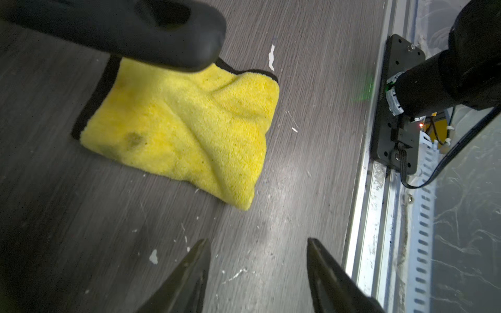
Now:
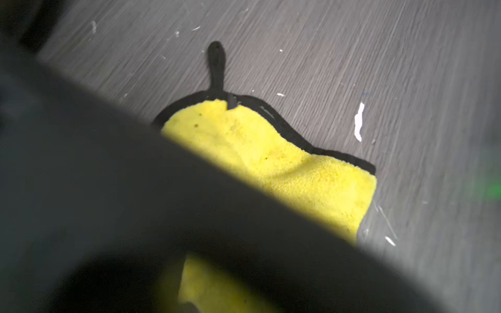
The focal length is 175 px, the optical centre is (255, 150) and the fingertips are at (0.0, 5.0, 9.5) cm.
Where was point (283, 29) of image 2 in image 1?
out of view
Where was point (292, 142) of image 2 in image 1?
[224, 69]
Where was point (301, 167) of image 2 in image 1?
[231, 82]
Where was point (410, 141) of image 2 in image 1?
[305, 69]
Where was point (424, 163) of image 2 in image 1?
[313, 82]
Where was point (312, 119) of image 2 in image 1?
[239, 56]
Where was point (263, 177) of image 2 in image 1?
[206, 91]
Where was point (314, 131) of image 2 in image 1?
[241, 64]
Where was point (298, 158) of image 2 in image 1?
[229, 78]
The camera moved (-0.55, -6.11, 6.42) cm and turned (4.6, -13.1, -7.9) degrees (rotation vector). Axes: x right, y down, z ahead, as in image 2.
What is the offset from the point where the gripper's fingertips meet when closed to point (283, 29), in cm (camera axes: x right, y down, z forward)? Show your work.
Match in image 1: out of view, so can't triangulate
Depth ≈ 16.7 cm
Right of the camera ≈ 2.7 cm
Down from the camera ≈ -10.8 cm
Offset = (right, down, depth) − fingertips = (2.7, -10.8, 16.7) − (0.0, 5.0, 9.5) = (2.7, -15.8, 7.2) cm
Would closing now pinch that exact spot? no
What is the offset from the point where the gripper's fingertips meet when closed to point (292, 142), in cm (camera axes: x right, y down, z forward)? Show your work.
Match in image 1: (224, 69)
Lens distortion: small, but non-square pixels can throw off triangulation
Depth ≈ 14.2 cm
Right of the camera = (x − centre x) × depth ÷ focal length = (292 − 255) × 14.2 ÷ 175 = 3.0 cm
Down from the camera = (y − centre y) × depth ÷ focal length = (142 − 150) × 14.2 ÷ 175 = -0.6 cm
Offset = (right, down, depth) − fingertips = (3.0, -0.6, 14.2) − (0.0, 5.0, 9.5) = (3.0, -5.6, 4.7) cm
Would closing now pinch that exact spot? no
